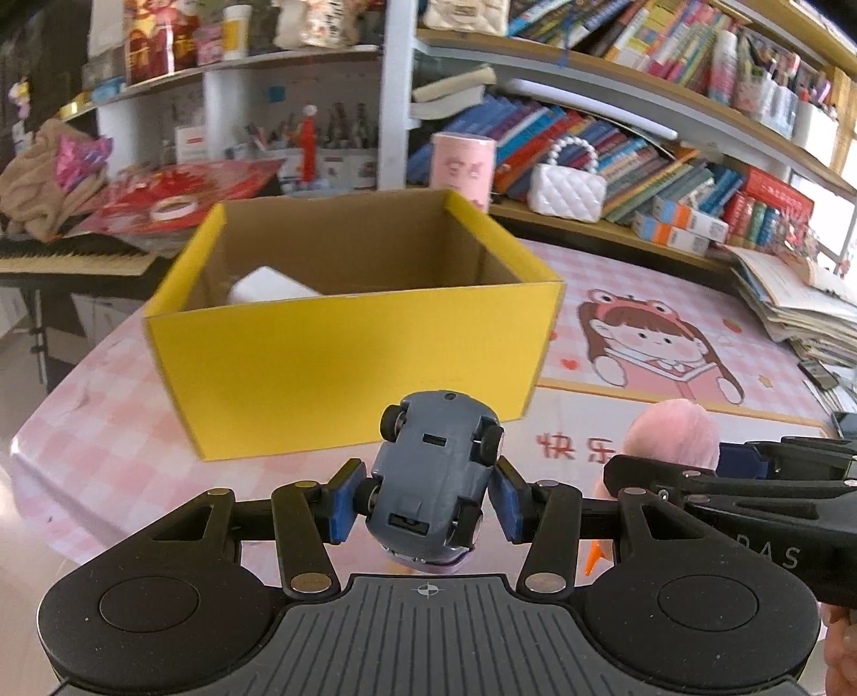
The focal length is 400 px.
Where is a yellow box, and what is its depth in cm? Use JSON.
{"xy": [433, 298], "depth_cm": 20.7}
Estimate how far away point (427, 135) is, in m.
0.623
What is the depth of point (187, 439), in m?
0.252
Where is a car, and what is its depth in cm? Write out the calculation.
Position in the image: (421, 501)
Edge pixels: (375, 461), (485, 490)
Span in pixels = √((485 − 375)² + (490 − 461)²) = 114 px
Real span ≈ 3.8 cm
Depth = focal length × real span / span in pixels = 400 × 3.8 / 114 = 13.3 cm
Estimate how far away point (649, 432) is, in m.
0.152
